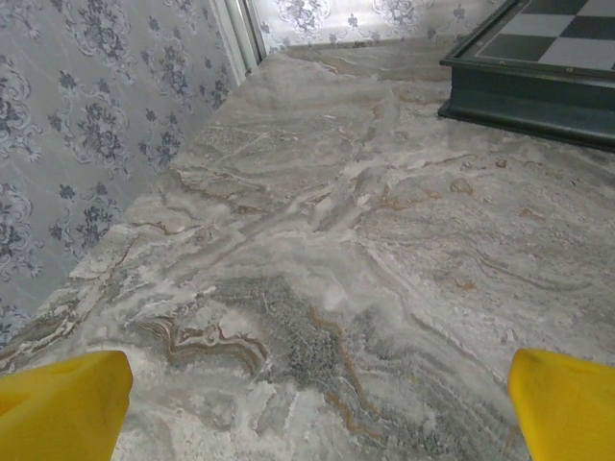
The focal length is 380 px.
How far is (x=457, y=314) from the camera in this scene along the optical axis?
17.7 centimetres

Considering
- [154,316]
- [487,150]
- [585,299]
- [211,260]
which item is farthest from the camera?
[487,150]

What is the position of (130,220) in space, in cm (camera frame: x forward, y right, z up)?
(27.7, -13.4, 0.8)

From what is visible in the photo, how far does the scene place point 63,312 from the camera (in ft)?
0.740

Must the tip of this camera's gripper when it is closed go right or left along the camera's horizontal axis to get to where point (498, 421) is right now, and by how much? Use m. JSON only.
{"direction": "right", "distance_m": 0.070}

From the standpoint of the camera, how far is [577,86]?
0.736ft

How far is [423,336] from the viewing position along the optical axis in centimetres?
17.3

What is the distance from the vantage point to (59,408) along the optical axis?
0.229 feet

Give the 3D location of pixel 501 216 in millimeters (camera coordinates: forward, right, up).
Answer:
(212, 107, 8)

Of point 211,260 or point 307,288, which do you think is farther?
point 211,260

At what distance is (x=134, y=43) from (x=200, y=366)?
31.1 cm

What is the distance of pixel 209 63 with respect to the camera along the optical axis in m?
0.450

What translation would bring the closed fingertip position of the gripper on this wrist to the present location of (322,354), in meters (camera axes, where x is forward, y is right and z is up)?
(0.083, 0.003, -0.023)

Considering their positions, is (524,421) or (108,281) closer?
(524,421)

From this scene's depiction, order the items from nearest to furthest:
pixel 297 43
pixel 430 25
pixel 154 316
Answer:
pixel 154 316
pixel 430 25
pixel 297 43

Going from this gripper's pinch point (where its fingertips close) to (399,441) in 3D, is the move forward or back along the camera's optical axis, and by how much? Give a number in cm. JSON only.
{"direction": "forward", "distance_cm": 5.2}

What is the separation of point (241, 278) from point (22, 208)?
0.605ft

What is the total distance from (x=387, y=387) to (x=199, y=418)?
0.276ft

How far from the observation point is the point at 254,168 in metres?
0.292

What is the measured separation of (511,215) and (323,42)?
1.168 ft

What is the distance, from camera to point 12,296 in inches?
10.68

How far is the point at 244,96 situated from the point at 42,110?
0.177 meters

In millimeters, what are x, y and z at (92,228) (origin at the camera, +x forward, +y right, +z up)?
(327, -192, 3)

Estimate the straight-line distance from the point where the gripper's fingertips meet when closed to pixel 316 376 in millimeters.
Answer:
82

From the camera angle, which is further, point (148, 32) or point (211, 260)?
point (148, 32)

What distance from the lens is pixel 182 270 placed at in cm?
23.2

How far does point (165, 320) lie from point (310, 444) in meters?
0.105
